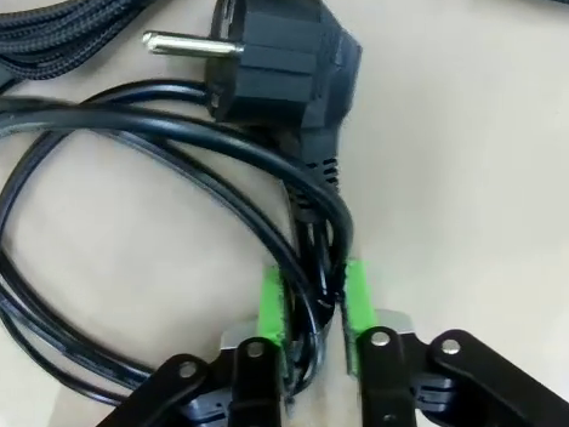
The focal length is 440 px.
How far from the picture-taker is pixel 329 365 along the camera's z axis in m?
0.182

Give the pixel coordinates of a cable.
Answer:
(279,49)

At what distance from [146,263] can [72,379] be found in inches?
3.54

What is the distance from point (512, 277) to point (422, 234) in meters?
0.047

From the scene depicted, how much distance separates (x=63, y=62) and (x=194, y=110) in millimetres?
43

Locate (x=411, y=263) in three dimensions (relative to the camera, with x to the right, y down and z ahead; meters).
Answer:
(0.047, 0.018, 0.156)

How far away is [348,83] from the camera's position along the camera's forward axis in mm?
110

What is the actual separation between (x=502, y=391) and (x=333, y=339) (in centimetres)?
9.6

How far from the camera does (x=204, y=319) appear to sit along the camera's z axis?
17.1 centimetres

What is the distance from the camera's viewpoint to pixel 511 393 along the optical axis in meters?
0.084

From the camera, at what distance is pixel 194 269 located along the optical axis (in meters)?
0.160

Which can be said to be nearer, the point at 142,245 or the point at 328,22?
the point at 328,22

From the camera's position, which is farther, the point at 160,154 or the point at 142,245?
the point at 142,245

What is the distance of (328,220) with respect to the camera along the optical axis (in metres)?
0.132

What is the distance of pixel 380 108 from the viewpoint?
0.425ft

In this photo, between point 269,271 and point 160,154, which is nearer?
point 160,154

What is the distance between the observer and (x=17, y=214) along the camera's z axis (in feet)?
0.497

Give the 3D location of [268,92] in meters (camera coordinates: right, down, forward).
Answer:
(-0.003, -0.028, 0.100)
